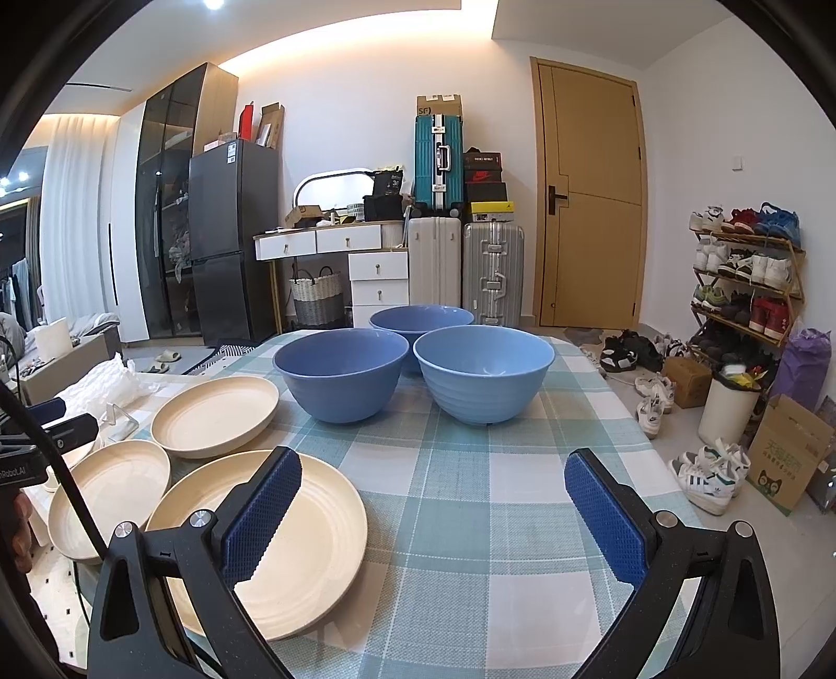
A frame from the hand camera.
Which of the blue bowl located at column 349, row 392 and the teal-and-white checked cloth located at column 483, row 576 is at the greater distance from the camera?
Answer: The blue bowl sits farther back.
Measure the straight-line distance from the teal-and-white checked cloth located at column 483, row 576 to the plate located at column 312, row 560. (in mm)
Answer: approx 130 mm
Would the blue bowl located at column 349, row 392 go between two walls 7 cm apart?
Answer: No.
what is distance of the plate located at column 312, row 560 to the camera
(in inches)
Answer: 7.8 in or so.
